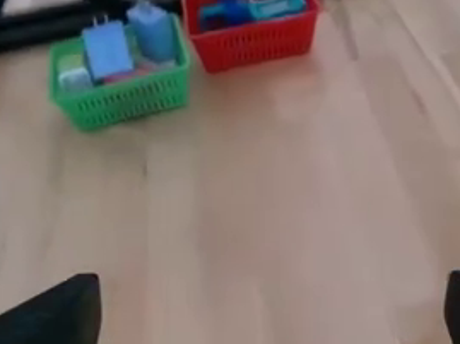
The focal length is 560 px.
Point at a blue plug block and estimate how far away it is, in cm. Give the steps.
Pixel: (106, 52)
Opposite edges: (86, 56), (127, 44)
Span in the image = sqrt((127 - 86)**2 + (56 - 44)**2) = 43 px
Actual span ~ 4.6 cm
Distance = focal length * actual span / span in the image = 560 * 4.6 / 43 = 59.9 cm
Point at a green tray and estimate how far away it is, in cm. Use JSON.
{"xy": [112, 103], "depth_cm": 59.8}
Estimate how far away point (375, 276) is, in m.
0.444
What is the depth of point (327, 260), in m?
0.461
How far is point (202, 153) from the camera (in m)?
0.570
